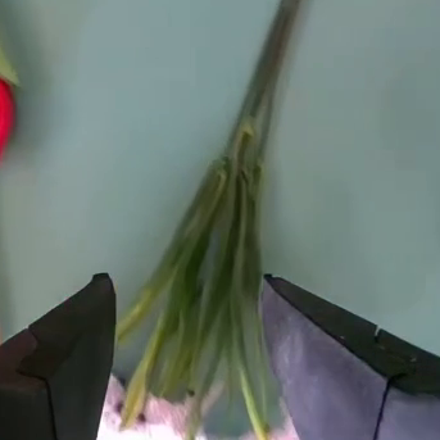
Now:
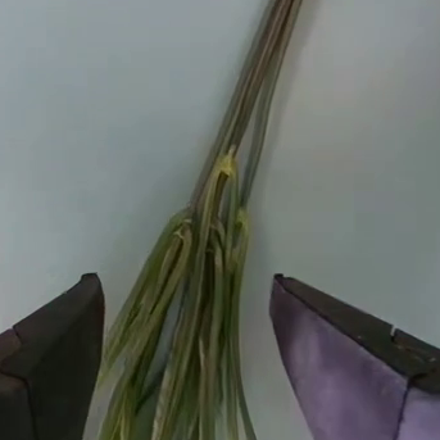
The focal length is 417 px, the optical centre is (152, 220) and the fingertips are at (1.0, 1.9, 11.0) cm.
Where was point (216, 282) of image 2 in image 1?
[243, 205]
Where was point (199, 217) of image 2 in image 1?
[231, 161]
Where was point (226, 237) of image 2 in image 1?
[249, 176]
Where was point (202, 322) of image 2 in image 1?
[233, 231]
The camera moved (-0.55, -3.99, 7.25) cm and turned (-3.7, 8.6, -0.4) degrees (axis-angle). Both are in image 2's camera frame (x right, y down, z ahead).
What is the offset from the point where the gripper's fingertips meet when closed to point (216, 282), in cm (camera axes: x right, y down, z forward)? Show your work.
Same point in image 1: (243, 205)
Lens distortion: small
Corrected for the turn = (243, 205) rotated by (3.7, -8.6, 0.4) degrees = (179, 179)
Disparity in y = 179 - 282 = -103 px
Pixels from centre = 179 - 220 = -41 px
Depth = (focal length * move down - pixels from centre * move ahead) / disparity = (417 * (-3.99) - (-41) * 7.25) / (-103) = (-1663.83 - (-297.25)) / (-103) = -1366.58 / (-103) = 13.3 cm
Right of the camera = (x - centre x) * depth / focal length = (216 - 152) * 13.3 / 417 = 2.0 cm
Down from the camera = (y - centre y) * depth / focal length = (282 - 220) * 13.3 / 417 = 2.0 cm
Offset = (right, down, depth) - fingertips = (2.0, 2.0, 13.3) - (1.0, 1.9, 11.0) = (1.0, 0.1, 2.3) cm
Would closing now pinch that exact spot? no
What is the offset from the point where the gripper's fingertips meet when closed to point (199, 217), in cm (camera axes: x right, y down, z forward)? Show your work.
Same point in image 1: (231, 161)
Lens distortion: small
Corrected for the turn = (231, 161) rotated by (3.7, -8.6, 0.4) degrees = (168, 135)
Disparity in y = 135 - 217 = -82 px
Pixels from centre = 135 - 220 = -85 px
Depth = (focal length * move down - pixels from centre * move ahead) / disparity = (417 * (-3.99) - (-85) * 7.25) / (-82) = (-1663.83 - (-616.25)) / (-82) = -1047.58 / (-82) = 12.8 cm
Right of the camera = (x - centre x) * depth / focal length = (199 - 152) * 12.8 / 417 = 1.4 cm
Down from the camera = (y - centre y) * depth / focal length = (217 - 220) * 12.8 / 417 = -0.1 cm
Offset = (right, down, depth) - fingertips = (1.4, -0.1, 12.8) - (1.0, 1.9, 11.0) = (0.4, -2.0, 1.8) cm
Would closing now pinch that exact spot? no
